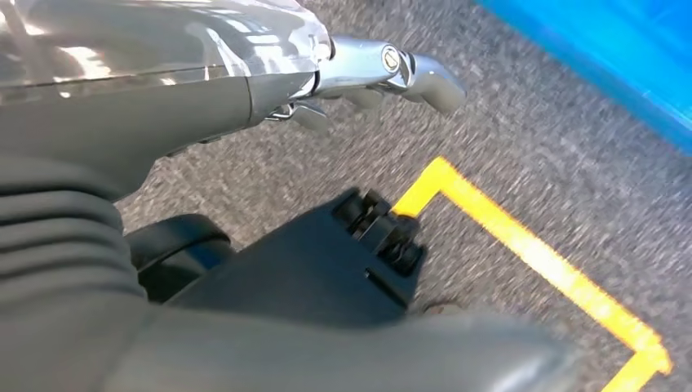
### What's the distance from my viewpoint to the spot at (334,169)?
Roughly 24.6 inches

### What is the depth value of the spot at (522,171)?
Roughly 23.6 inches

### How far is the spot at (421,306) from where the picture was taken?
Roughly 23.3 inches

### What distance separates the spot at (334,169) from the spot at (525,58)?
Roughly 15.3 inches

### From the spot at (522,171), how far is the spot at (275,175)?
Roughly 16.9 inches

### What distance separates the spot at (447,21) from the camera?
Roughly 24.7 inches

